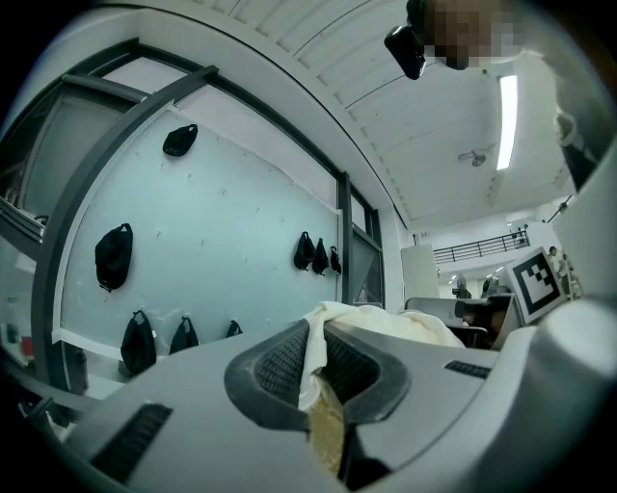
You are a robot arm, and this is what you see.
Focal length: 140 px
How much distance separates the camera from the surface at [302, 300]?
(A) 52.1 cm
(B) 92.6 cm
B
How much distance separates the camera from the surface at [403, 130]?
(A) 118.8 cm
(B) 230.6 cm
A
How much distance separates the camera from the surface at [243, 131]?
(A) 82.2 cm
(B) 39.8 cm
A
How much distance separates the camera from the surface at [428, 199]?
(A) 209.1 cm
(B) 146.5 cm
A
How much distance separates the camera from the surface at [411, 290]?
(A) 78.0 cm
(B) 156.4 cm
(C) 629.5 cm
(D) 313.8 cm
B
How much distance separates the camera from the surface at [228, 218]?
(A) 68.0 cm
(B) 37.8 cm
A
